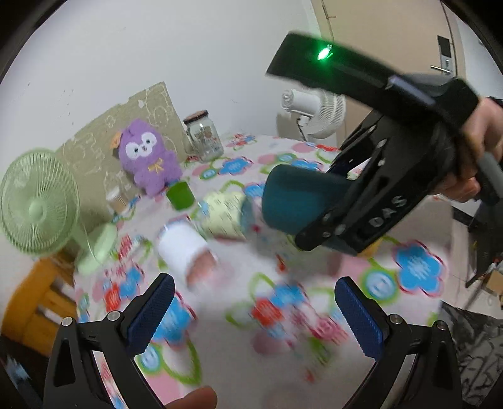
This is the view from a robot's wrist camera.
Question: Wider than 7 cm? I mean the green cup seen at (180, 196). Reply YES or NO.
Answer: NO

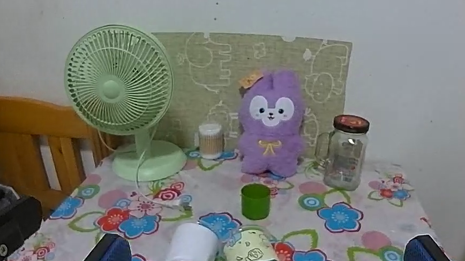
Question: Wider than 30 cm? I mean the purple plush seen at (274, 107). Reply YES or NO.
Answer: NO

